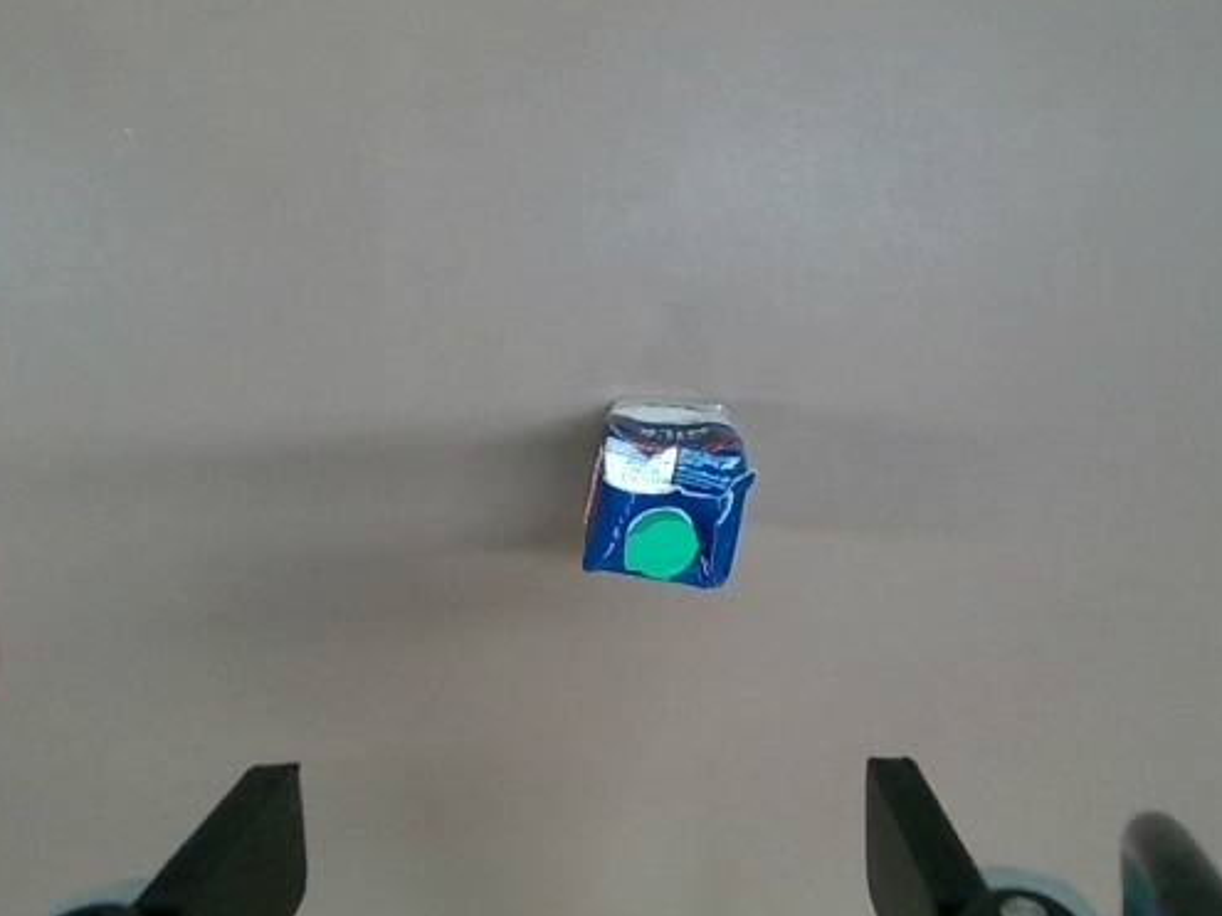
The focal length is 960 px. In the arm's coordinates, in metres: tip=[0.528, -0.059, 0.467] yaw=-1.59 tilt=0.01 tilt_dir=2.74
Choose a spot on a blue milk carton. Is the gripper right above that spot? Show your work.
Blue milk carton: pixel (672, 472)
Going straight down, the gripper lands at: (620, 485)
Error right in the image ≈ 0.024 m
Error up in the image ≈ 0.005 m
Image right, in the arm's axes = (cos(yaw), sin(yaw)) = (cos(-1.59), sin(-1.59)) = (-0.019, -1.000)
Image up, in the arm's axes = (-sin(yaw), cos(yaw)) = (1.000, -0.019)
Move = error right × image right + error up × image up = 0.024 × (-0.019, -1.000) + 0.005 × (1.000, -0.019) = (0.005, -0.024) m
Goal = tip + move = (0.528, -0.059) + (0.005, -0.024) = (0.533, -0.083) m
Distance to move = √(0.005² + (-0.024)²) = 0.025 m
Lined up (within 0.02 m)? 0.025 ≥ 0.02, so no
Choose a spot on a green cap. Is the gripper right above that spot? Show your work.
Green cap: pixel (660, 537)
Going straight down, the gripper lands at: (620, 485)
Error right in the image ≈ 0.017 m
Error up in the image ≈ -0.024 m
Image right, in the arm's axes = (cos(yaw), sin(yaw)) = (cos(-1.59), sin(-1.59)) = (-0.019, -1.000)
Image up, in the arm's axes = (-sin(yaw), cos(yaw)) = (1.000, -0.019)
Move = error right × image right + error up × image up = 0.017 × (-0.019, -1.000) + (-0.024) × (1.000, -0.019) = (-0.024, -0.017) m
Goal = tip + move = (0.528, -0.059) + (-0.024, -0.017) = (0.504, -0.076) m
Distance to move = √((-0.024)² + (-0.017)²) = 0.029 m
Lined up (within 0.02 m)? 0.029 ≥ 0.02, so no
